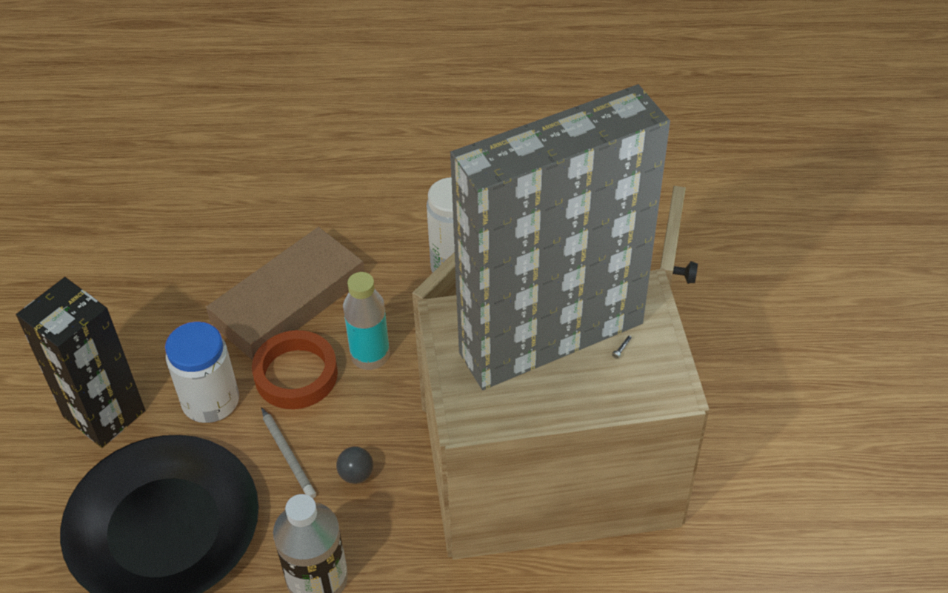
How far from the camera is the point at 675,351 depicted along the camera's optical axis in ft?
4.38

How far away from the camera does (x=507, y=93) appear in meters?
1.92

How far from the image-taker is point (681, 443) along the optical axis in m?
1.32

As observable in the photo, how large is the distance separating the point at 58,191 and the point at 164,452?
1.603ft

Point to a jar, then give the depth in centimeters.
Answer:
[201,372], 148.3 centimeters

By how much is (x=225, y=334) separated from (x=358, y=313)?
0.21m

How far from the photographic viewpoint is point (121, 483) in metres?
1.50

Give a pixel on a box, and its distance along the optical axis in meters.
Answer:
(82, 360), 1.429 meters

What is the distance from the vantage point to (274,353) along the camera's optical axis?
5.280ft

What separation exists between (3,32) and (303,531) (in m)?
1.11

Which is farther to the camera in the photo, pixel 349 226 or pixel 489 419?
pixel 349 226

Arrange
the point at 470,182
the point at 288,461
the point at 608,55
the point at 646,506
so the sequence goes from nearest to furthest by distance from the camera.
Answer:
1. the point at 470,182
2. the point at 646,506
3. the point at 288,461
4. the point at 608,55

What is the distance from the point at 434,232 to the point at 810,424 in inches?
20.03

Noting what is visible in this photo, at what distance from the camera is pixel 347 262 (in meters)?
1.67

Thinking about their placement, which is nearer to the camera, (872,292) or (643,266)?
(643,266)

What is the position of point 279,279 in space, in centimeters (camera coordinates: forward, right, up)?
(165.2, -24.6, 2.2)

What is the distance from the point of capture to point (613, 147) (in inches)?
44.39

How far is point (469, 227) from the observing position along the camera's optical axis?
3.753 feet

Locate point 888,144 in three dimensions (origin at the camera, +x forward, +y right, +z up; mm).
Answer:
(1839, 584, 214)
